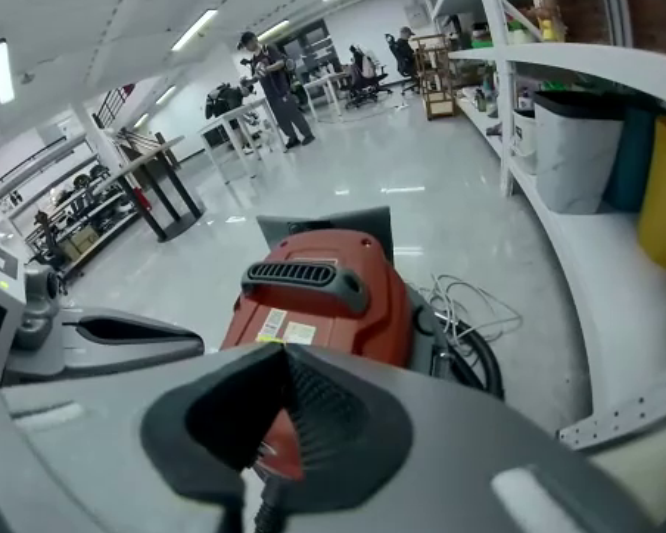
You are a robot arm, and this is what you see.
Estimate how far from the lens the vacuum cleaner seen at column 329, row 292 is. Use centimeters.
The depth is 19.9 centimeters.
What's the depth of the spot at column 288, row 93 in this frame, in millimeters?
About 2232 millimeters from the camera.
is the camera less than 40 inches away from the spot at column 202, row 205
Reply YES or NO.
NO
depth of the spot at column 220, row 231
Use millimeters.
I'd say 1470 millimeters.
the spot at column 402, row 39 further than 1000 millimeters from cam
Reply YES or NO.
YES
